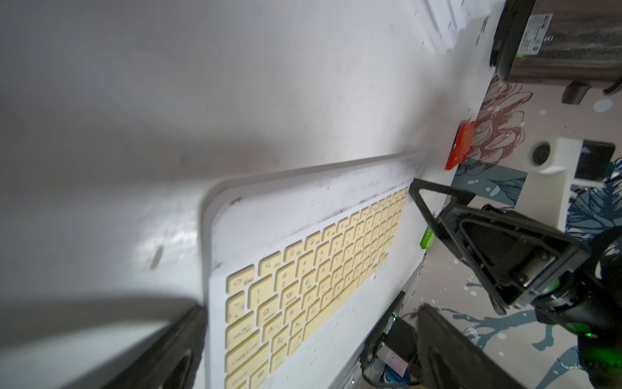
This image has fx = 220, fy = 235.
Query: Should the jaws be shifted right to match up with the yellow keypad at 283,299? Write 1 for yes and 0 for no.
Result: 0
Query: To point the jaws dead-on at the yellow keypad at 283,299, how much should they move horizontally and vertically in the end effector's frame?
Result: 1.5 centimeters left, 2.5 centimeters down
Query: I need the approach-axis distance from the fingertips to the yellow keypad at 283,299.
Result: 2.6 centimeters
